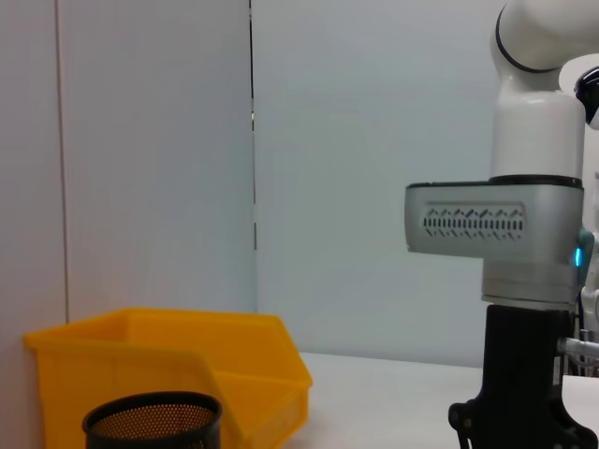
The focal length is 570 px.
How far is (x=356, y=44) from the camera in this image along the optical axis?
83.6 centimetres

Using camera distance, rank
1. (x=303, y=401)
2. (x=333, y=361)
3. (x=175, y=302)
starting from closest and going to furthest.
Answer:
(x=303, y=401), (x=175, y=302), (x=333, y=361)

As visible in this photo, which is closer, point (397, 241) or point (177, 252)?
point (177, 252)

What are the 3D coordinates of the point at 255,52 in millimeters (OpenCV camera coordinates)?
(-58, -274, 899)

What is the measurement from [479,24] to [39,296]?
0.635m

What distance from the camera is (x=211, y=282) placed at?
0.788 m

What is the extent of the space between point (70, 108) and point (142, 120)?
0.110 meters

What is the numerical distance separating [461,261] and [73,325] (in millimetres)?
508

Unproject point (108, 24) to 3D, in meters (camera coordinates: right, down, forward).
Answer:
(-0.194, -0.213, 0.604)

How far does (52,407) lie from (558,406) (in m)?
0.401

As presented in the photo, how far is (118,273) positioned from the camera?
61.1cm

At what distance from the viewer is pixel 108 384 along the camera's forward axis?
18.37 inches

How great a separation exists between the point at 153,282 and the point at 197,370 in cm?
26.4

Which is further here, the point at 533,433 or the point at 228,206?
the point at 228,206

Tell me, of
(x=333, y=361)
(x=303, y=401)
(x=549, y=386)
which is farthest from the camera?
(x=333, y=361)

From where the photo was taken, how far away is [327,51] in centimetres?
85.4

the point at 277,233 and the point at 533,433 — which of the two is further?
the point at 277,233

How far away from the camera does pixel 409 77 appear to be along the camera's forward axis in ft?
2.654

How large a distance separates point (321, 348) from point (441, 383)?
0.703 feet

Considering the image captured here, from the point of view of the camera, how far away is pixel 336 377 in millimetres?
736

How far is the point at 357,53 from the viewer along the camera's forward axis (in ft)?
2.746

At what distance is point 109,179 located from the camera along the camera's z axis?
0.600 metres

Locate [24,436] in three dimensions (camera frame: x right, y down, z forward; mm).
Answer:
(-232, 182, 498)
